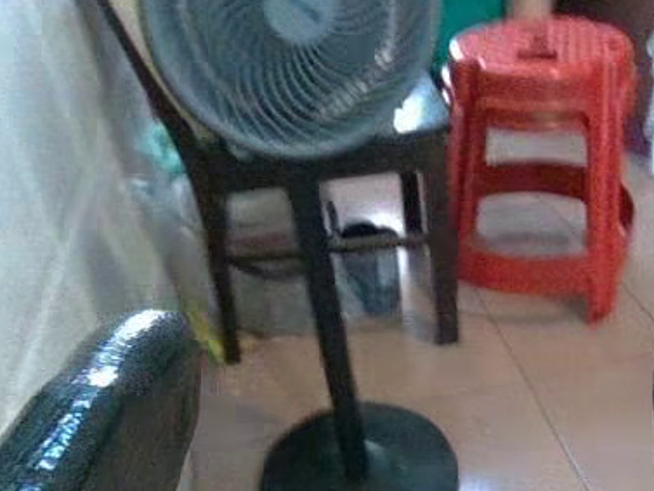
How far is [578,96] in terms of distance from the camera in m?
1.04

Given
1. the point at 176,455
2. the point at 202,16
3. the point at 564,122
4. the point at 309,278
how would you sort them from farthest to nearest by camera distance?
the point at 564,122 → the point at 309,278 → the point at 202,16 → the point at 176,455

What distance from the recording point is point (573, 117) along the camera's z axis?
1.06m

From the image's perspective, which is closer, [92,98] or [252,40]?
[252,40]

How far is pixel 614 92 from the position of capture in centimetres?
105.3

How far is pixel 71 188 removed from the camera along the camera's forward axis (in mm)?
748

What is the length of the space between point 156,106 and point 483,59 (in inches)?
19.25

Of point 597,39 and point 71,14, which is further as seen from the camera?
point 597,39

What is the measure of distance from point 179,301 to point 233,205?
20.3cm

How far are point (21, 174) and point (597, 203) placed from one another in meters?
0.84

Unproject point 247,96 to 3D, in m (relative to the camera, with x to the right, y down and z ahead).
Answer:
(-0.066, -0.124, 0.615)

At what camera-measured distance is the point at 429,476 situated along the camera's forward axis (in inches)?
37.18

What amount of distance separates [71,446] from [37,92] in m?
0.71

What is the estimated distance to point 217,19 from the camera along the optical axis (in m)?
0.60

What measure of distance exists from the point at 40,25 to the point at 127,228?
0.871 ft

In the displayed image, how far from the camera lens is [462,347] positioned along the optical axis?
1186mm

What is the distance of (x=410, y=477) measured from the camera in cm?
94.4

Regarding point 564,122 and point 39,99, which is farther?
point 564,122

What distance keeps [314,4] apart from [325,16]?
0.042 feet

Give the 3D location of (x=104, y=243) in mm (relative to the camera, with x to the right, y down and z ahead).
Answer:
(-250, 0, 825)

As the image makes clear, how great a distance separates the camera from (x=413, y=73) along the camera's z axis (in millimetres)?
635

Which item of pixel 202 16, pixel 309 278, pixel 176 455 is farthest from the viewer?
pixel 309 278

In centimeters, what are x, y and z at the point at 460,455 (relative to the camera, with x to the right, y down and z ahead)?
(19.4, 30.4, 99.2)
